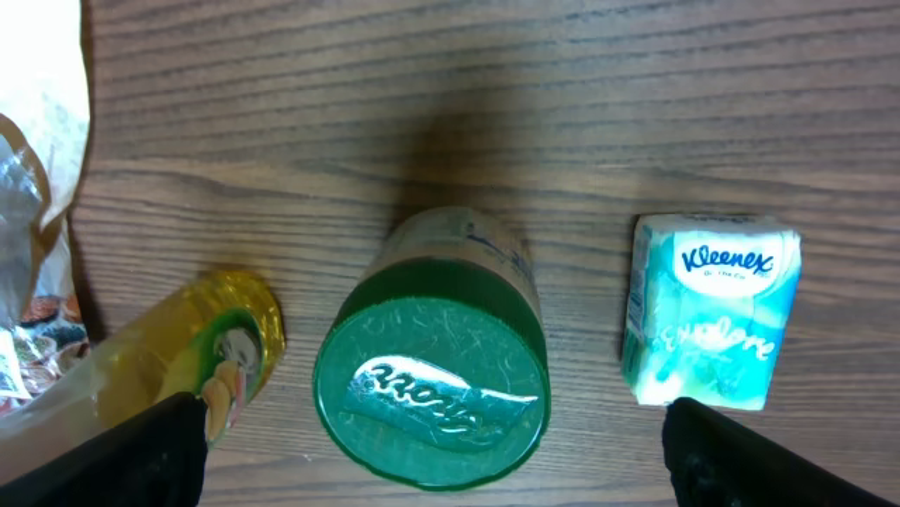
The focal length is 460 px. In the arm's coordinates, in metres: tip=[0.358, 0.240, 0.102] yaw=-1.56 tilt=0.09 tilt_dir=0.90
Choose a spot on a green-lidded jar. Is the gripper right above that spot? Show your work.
Green-lidded jar: pixel (432, 380)
Going straight down, the gripper lands at: (450, 371)
Offset right in the picture ≈ -0.004 m
Offset up in the picture ≈ -0.003 m
Picture right, in the arm's axes = (cos(yaw), sin(yaw)) = (cos(-1.56), sin(-1.56)) = (0.011, -1.000)
Picture up, in the arm's axes = (-sin(yaw), cos(yaw)) = (1.000, 0.011)
Move = offset right * picture right + offset up * picture up = -0.004 * (0.011, -1.000) + (-0.003) * (1.000, 0.011) = (-0.003, 0.004) m
Goal = tip + move = (0.358, 0.240) + (-0.003, 0.004) = (0.355, 0.244) m
Length of the move = sqrt((-0.003)^2 + 0.004^2) = 0.005 m
Lined up (within 0.02 m)? 0.005 < 0.02, so yes
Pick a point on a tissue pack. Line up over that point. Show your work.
Tissue pack: pixel (713, 261)
Going straight down, the gripper lands at: (450, 371)
Offset right in the picture ≈ 0.089 m
Offset up in the picture ≈ 0.006 m
Picture right, in the arm's axes = (cos(yaw), sin(yaw)) = (cos(-1.56), sin(-1.56)) = (0.011, -1.000)
Picture up, in the arm's axes = (-sin(yaw), cos(yaw)) = (1.000, 0.011)
Move = offset right * picture right + offset up * picture up = 0.089 * (0.011, -1.000) + 0.006 * (1.000, 0.011) = (0.007, -0.089) m
Goal = tip + move = (0.358, 0.240) + (0.007, -0.089) = (0.365, 0.151) m
Length of the move = sqrt(0.007^2 + (-0.089)^2) = 0.089 m
Lined up already (within 0.02 m)? 0.089 >= 0.02, so no
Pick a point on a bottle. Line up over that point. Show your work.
Bottle: pixel (201, 347)
Going straight down, the gripper lands at: (450, 371)
Offset right in the picture ≈ -0.093 m
Offset up in the picture ≈ -0.025 m (as if seen from straight overhead; perspective puts the point's pixel above the landing spot)
Picture right, in the arm's axes = (cos(yaw), sin(yaw)) = (cos(-1.56), sin(-1.56)) = (0.011, -1.000)
Picture up, in the arm's axes = (-sin(yaw), cos(yaw)) = (1.000, 0.011)
Move = offset right * picture right + offset up * picture up = -0.093 * (0.011, -1.000) + (-0.025) * (1.000, 0.011) = (-0.026, 0.093) m
Goal = tip + move = (0.358, 0.240) + (-0.026, 0.093) = (0.332, 0.333) m
Length of the move = sqrt((-0.026)^2 + 0.093^2) = 0.097 m
Lined up already (within 0.02 m)? 0.097 >= 0.02, so no
